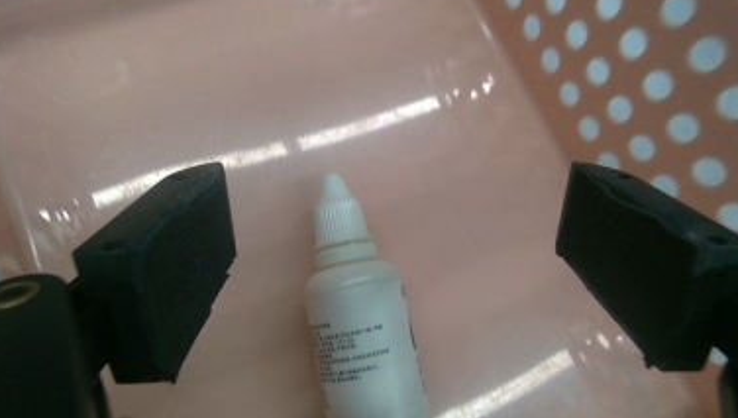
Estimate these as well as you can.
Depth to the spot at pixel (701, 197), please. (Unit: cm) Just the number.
12.8
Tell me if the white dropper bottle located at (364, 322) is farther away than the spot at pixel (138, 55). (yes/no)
No.
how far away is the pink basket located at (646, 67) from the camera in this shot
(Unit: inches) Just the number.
5.1
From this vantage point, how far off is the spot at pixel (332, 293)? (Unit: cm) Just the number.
12.2
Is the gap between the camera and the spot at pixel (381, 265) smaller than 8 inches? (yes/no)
Yes.
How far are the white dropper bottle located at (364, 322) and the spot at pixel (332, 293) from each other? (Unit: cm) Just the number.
1.2
